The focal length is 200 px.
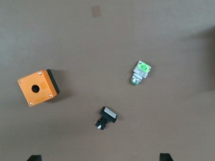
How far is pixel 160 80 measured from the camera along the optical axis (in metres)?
0.567

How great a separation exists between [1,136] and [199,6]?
2.260 feet

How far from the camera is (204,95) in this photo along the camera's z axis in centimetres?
56.7

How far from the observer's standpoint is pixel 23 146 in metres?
0.614

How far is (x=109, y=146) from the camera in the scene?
602 millimetres

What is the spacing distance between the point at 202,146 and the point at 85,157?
35.8 cm

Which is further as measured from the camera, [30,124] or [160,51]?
[30,124]

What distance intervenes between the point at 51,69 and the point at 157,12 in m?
0.336

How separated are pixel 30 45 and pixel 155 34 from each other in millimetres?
351

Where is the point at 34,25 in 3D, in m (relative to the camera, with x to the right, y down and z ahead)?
(-0.203, -0.153, 0.561)

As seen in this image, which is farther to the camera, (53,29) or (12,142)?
(12,142)

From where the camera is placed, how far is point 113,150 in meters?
0.603

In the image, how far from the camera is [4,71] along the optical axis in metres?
0.584

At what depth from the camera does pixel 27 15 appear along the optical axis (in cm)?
55.8

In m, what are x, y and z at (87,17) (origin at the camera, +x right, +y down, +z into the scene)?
(-0.053, -0.174, 0.552)

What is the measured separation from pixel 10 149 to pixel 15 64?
0.265m

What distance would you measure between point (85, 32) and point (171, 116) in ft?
1.140

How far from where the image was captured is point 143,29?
549 millimetres

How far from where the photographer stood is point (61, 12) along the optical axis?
55.3cm

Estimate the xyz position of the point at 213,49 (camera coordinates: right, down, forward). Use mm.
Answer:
(298, -86, 549)

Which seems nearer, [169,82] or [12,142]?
[169,82]
